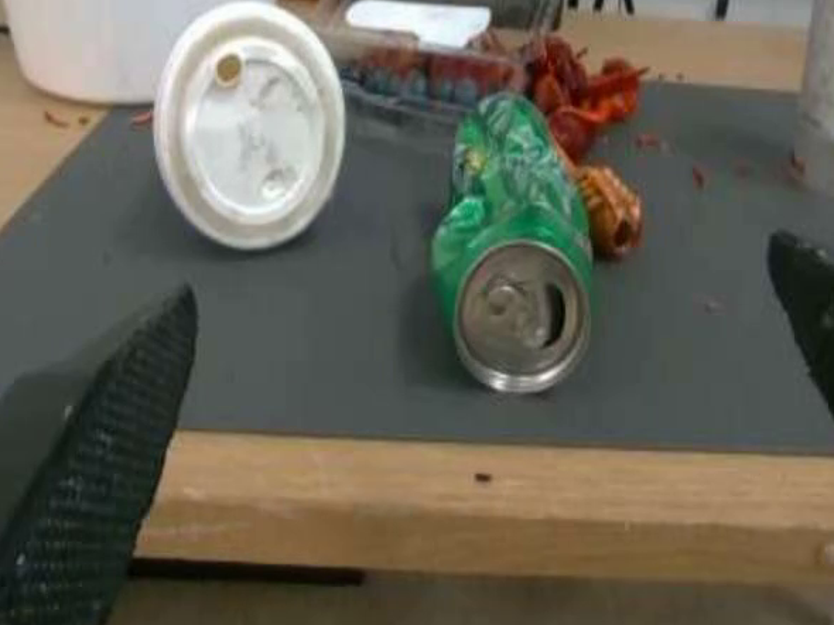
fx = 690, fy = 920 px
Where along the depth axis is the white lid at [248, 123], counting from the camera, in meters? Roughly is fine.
0.33m

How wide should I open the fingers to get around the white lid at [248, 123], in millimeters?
91mm

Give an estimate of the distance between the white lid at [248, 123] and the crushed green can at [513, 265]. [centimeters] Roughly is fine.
14cm

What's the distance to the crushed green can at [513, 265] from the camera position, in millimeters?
262mm

